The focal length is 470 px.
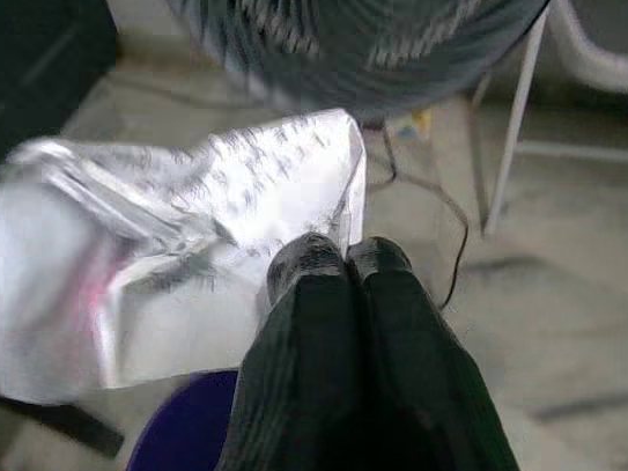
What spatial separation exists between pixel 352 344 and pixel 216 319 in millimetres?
54

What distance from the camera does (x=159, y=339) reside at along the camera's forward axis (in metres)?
0.106

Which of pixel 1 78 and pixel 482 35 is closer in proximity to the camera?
pixel 482 35

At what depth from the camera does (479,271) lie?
887mm

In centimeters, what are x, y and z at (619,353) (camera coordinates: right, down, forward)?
(52.9, 20.5, 83.2)

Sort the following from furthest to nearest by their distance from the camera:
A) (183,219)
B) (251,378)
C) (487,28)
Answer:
(487,28)
(183,219)
(251,378)

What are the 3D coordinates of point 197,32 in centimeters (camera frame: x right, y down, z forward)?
(-8.2, -14.2, 32.7)

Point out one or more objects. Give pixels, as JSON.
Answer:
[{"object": "crumpled white wrapper", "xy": [163, 264]}]

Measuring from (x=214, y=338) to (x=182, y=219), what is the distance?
0.094ft

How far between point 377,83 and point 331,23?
51 millimetres

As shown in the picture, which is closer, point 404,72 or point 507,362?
point 404,72

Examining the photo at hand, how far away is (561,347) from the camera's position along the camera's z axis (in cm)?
83.3

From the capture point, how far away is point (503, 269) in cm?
88.8

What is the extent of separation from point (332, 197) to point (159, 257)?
44mm

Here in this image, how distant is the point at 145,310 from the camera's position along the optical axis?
0.107 m

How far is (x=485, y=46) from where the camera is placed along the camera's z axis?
29.7cm

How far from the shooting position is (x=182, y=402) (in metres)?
0.489

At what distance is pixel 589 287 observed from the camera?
0.873 meters
